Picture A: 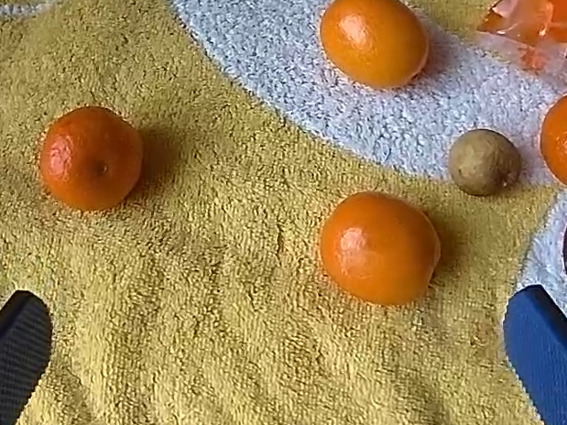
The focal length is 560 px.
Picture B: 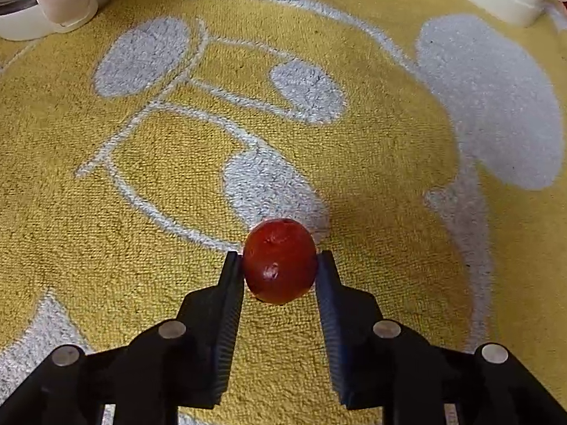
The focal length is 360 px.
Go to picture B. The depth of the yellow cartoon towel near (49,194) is 14.8 centimetres.
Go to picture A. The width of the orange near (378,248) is 4.1 centimetres.
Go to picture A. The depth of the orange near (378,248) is 17.6 centimetres.
